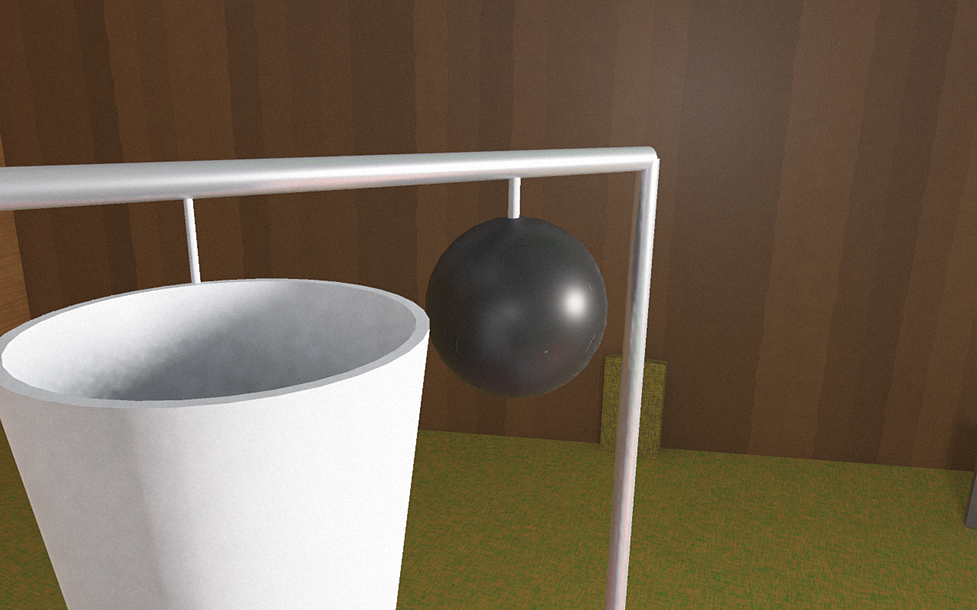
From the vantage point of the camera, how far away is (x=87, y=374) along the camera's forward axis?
0.552ft

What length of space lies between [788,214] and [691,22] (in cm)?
76.1

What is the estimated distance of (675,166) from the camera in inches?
102.24

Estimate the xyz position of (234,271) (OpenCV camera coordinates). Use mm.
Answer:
(-1047, -137, 2952)

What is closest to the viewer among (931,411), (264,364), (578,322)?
(264,364)

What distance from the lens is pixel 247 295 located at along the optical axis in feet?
0.636

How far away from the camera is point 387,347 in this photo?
18.1 centimetres

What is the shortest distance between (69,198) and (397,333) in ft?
0.269

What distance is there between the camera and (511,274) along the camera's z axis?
23.2 centimetres

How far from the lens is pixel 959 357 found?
8.641ft

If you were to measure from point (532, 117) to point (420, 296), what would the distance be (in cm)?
82.1

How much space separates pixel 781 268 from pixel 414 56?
1.560 m

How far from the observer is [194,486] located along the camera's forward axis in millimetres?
119

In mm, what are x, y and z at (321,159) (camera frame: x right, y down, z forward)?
(-47, -41, 203)

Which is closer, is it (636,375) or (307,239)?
(636,375)

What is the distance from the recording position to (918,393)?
2.690 m

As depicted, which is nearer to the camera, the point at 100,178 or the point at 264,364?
the point at 100,178

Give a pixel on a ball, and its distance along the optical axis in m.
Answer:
(516, 306), 0.231 m
